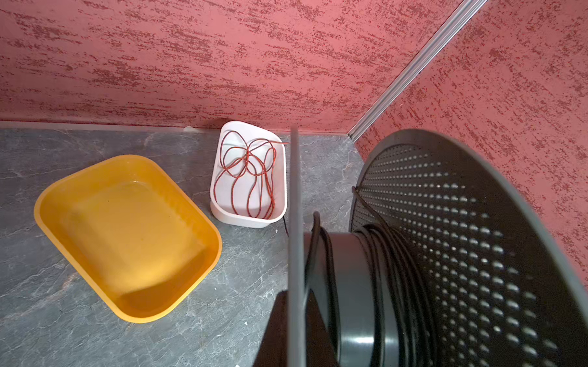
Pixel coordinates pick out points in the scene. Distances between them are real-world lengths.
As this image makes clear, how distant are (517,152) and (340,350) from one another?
71.1 centimetres

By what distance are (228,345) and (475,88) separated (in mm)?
817

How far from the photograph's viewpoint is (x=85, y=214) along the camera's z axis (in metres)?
0.368

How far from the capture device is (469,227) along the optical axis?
80 mm

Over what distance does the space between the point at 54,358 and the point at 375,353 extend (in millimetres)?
416

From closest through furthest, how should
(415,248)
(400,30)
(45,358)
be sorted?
(415,248), (45,358), (400,30)

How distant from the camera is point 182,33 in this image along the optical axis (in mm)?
380

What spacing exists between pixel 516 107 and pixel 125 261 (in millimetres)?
893

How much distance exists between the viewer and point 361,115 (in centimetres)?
84.6

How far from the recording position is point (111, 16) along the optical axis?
327 millimetres

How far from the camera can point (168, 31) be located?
14.57 inches

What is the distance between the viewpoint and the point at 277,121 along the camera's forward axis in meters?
0.678

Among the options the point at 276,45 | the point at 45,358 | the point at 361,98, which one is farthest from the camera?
the point at 361,98

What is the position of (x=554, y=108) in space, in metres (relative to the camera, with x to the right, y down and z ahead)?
(0.585, -0.157, 0.488)

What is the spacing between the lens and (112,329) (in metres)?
0.322

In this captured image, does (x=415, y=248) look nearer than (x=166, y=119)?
Yes

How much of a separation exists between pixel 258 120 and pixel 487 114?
62.4 centimetres

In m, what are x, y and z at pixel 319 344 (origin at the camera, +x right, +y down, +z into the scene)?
(0.008, 0.045, 0.066)

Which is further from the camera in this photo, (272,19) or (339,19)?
(339,19)

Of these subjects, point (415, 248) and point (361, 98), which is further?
point (361, 98)

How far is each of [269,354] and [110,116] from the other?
58.6 centimetres

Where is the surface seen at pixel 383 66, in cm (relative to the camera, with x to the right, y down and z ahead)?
(27.0, -33.3, 65.6)

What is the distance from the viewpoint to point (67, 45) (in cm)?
33.8
